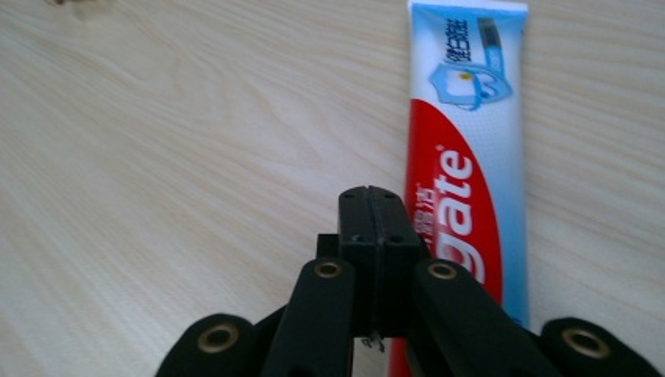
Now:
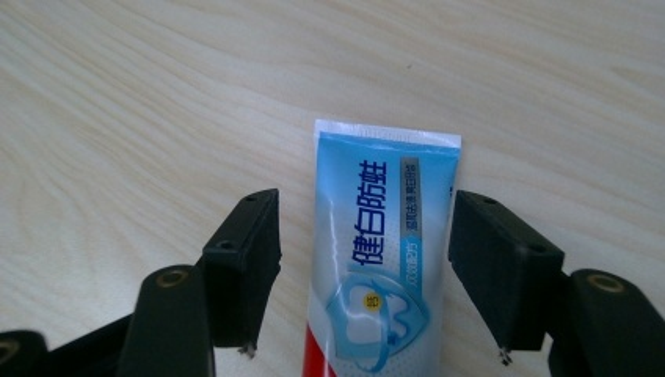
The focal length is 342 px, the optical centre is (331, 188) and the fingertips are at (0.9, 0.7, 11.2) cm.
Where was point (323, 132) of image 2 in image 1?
[416, 3]
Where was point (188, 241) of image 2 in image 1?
[306, 88]
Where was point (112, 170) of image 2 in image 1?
[244, 48]
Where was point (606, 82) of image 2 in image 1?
out of view
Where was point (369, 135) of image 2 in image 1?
[452, 5]
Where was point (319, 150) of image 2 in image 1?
[413, 13]
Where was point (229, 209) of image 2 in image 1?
[338, 65]
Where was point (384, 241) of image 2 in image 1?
[470, 52]
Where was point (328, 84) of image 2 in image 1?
out of view
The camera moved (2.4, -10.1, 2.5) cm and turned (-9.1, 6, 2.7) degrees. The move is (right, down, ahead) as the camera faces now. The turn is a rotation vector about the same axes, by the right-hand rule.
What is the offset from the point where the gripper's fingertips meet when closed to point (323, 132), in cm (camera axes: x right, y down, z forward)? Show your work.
In image 1: (416, 3)
Lens distortion: small
With the camera's turn undone = (416, 3) rotated by (9.1, -6, -2.7) degrees = (375, -73)
Disparity in y = -73 - 132 = -205 px
Pixels from centre = -73 - 188 = -261 px
Depth = (focal length * move down - pixels from centre * move ahead) / disparity = (342 * (-10.1) - (-261) * 2.5) / (-205) = (-3454.2 - (-652.5)) / (-205) = -2801.7 / (-205) = 13.7 cm
Right of the camera = (x - centre x) * depth / focal length = (323 - 331) * 13.7 / 342 = -0.3 cm
Down from the camera = (y - centre y) * depth / focal length = (132 - 188) * 13.7 / 342 = -2.2 cm
From the fingertips = (right, down, depth) - fingertips = (-0.3, -2.2, 13.7) - (0.9, 0.7, 11.2) = (-1.2, -2.9, 2.5) cm
Would the fingertips close on that exact spot? no
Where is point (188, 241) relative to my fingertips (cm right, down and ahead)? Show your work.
In image 1: (306, 88)
Lens distortion: small
With the camera's turn undone = (306, 88) rotated by (9.1, -6, -2.7) degrees = (260, 26)
Disparity in y = 26 - 241 = -215 px
Pixels from centre = 26 - 188 = -162 px
Depth = (focal length * move down - pixels from centre * move ahead) / disparity = (342 * (-10.1) - (-162) * 2.5) / (-215) = (-3454.2 - (-405)) / (-215) = -3049.2 / (-215) = 14.2 cm
Right of the camera = (x - centre x) * depth / focal length = (188 - 331) * 14.2 / 342 = -5.9 cm
Down from the camera = (y - centre y) * depth / focal length = (241 - 188) * 14.2 / 342 = 2.2 cm
From the fingertips = (right, down, depth) - fingertips = (-5.9, 2.2, 14.2) - (0.9, 0.7, 11.2) = (-6.8, 1.5, 3.0) cm
Would the fingertips close on that exact spot? no
